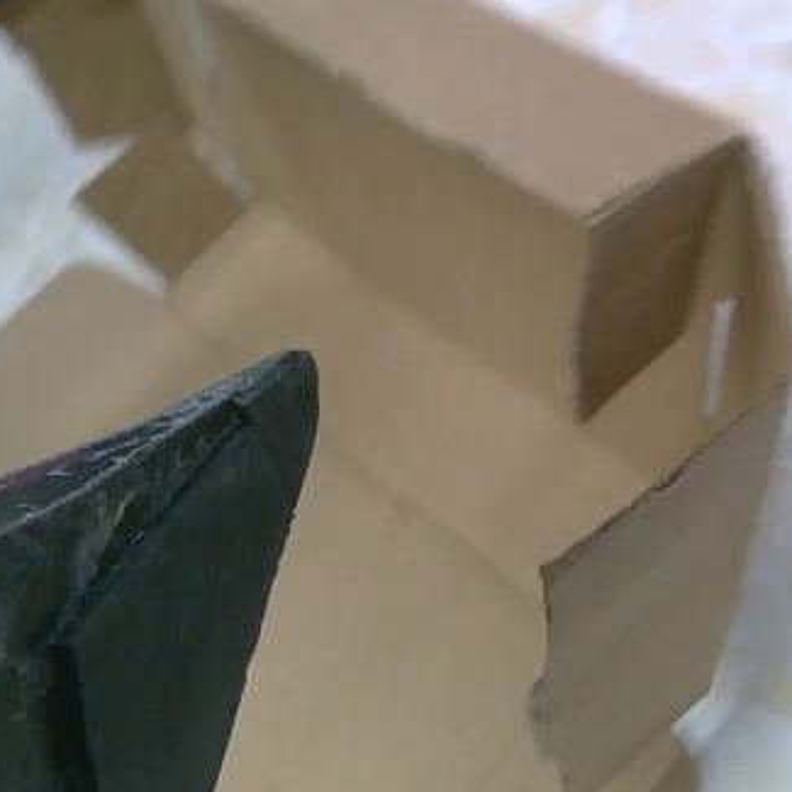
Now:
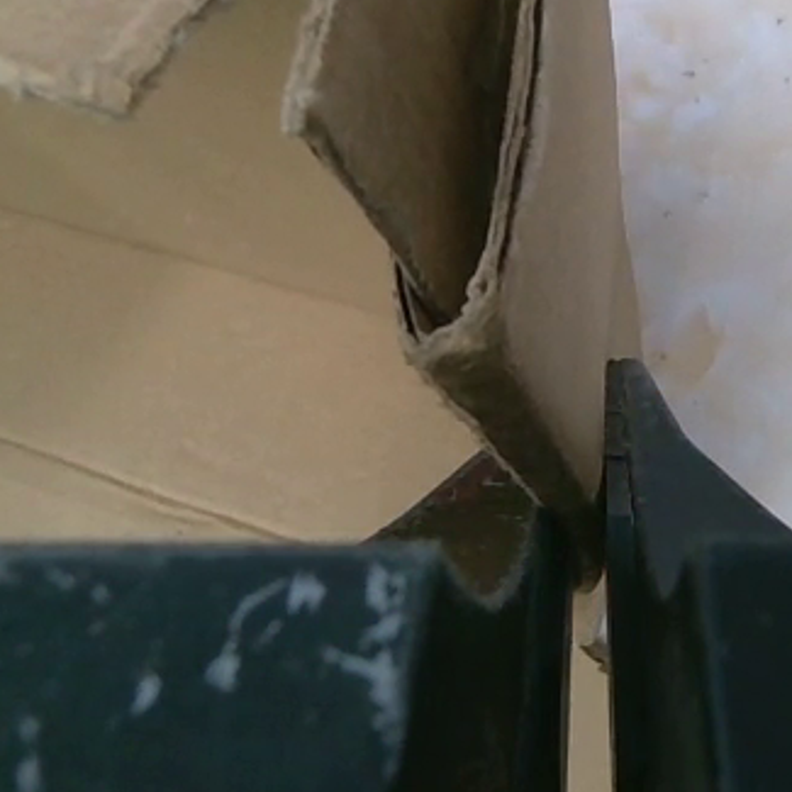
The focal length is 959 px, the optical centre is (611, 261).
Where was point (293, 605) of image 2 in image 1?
on the gripper
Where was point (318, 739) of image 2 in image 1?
on the gripper
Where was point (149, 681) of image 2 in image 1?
on the gripper
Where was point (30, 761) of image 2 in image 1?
on the gripper
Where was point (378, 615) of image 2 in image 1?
on the gripper
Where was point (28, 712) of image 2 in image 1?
on the gripper
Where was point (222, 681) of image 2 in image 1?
on the gripper
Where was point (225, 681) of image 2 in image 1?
on the gripper
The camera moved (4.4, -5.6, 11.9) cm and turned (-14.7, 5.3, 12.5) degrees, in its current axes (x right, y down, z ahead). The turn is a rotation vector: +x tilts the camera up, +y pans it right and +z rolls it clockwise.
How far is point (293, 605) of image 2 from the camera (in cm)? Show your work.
Match in image 1: it moves with the camera, so can't triangulate
Depth by eye ≈ 3.2 cm
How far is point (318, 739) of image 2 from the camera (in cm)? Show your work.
Match in image 1: it moves with the camera, so can't triangulate
Depth by eye ≈ 3.0 cm
